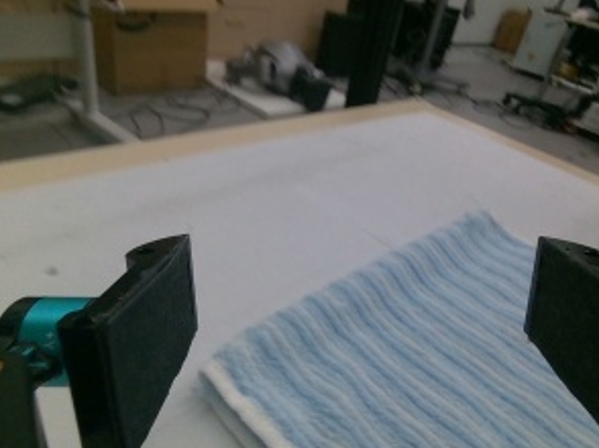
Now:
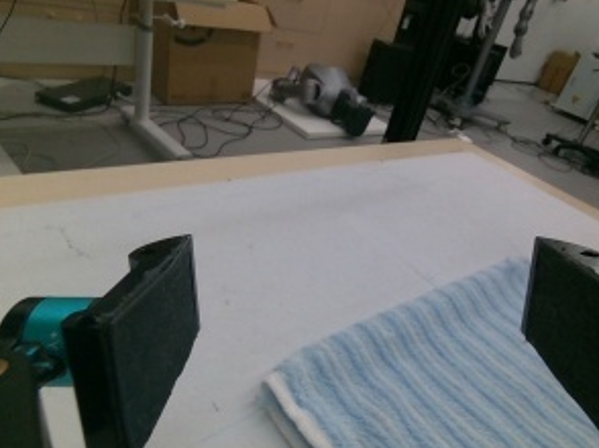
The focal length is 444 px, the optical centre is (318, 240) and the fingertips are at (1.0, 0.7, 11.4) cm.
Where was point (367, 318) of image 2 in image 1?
[318, 290]
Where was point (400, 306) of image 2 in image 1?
[353, 273]
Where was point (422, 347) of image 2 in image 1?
[379, 314]
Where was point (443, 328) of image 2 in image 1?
[401, 292]
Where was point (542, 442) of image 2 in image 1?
[512, 400]
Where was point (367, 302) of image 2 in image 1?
[318, 272]
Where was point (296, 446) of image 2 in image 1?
[242, 439]
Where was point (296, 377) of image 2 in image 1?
[238, 362]
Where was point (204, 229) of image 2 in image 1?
[138, 213]
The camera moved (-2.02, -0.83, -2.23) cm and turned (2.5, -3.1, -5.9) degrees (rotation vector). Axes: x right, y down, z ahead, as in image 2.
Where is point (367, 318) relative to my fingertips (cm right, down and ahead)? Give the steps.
Same point in image 1: (318, 290)
Lens distortion: small
Corrected for the turn = (318, 290) rotated by (-2.5, 3.1, 5.9) degrees = (336, 311)
Shift in x = 336 - 367 = -31 px
Pixels from centre = 336 - 318 = 18 px
Depth = (focal length · move right - pixels from centre · move ahead) / shift = (444 · (-2.02) - 18 · (-2.23)) / (-31) = (-896.88 - (-40.14)) / (-31) = -856.74 / (-31) = 27.6 cm
Right of the camera = (x - centre x) · depth / focal length = (367 - 318) · 27.6 / 444 = 3.0 cm
Down from the camera = (y - centre y) · depth / focal length = (318 - 240) · 27.6 / 444 = 4.8 cm
Offset = (right, down, depth) - fingertips = (3.0, 4.8, 27.6) - (1.0, 0.7, 11.4) = (2.0, 4.1, 16.2) cm
Between the fingers? no
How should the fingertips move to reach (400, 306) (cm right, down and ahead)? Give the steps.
Same point in image 1: (353, 273)
Lens distortion: small
Corrected for the turn = (353, 273) rotated by (-2.5, 3.1, 5.9) degrees = (373, 297)
Shift in x = 373 - 400 = -27 px
Pixels from centre = 373 - 318 = 55 px
Depth = (focal length · move right - pixels from centre · move ahead) / shift = (444 · (-2.02) - 55 · (-2.23)) / (-27) = (-896.88 - (-122.65)) / (-27) = -774.23 / (-27) = 28.7 cm
Right of the camera = (x - centre x) · depth / focal length = (400 - 318) · 28.7 / 444 = 5.3 cm
Down from the camera = (y - centre y) · depth / focal length = (306 - 240) · 28.7 / 444 = 4.3 cm
Offset = (right, down, depth) - fingertips = (5.3, 4.3, 28.7) - (1.0, 0.7, 11.4) = (4.3, 3.6, 17.3) cm
Between the fingers? no
